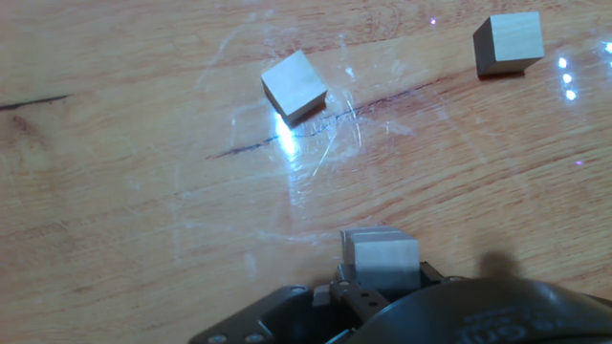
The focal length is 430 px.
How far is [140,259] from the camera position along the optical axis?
0.936ft

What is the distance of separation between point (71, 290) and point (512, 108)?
315mm

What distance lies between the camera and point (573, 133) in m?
0.29

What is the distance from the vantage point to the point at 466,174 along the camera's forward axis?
0.949ft

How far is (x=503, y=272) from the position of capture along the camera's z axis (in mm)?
286

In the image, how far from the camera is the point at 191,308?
0.931 ft

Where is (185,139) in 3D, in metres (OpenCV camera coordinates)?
(-0.084, -0.023, 0.289)

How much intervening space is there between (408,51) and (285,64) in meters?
0.09

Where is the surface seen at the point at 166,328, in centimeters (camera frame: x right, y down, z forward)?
(-9.5, 10.1, 28.3)

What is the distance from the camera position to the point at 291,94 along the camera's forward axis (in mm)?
261

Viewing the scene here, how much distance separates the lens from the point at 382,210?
0.29 meters

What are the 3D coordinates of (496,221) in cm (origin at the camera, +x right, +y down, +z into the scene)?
(12.2, 3.1, 28.8)

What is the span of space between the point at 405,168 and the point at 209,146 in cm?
13.2

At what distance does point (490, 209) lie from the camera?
0.945ft

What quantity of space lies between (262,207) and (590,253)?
0.22 m

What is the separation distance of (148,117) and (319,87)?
4.66 inches

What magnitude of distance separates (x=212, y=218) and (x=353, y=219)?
0.09 m

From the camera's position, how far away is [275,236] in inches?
11.29
